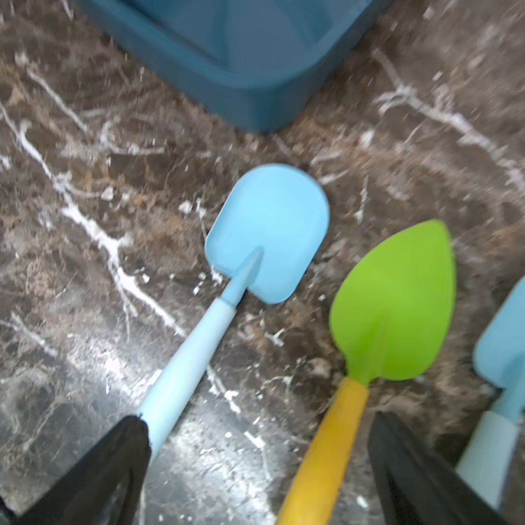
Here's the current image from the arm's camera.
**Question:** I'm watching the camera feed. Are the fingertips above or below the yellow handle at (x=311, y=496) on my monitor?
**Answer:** The fingertips appear above the yellow handle at (x=311, y=496) in the frame.

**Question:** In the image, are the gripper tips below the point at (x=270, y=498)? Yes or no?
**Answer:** No.

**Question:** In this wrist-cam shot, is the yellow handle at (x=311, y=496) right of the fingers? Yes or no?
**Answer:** yes

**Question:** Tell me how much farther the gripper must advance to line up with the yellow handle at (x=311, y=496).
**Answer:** That'd be 2.7 cm.

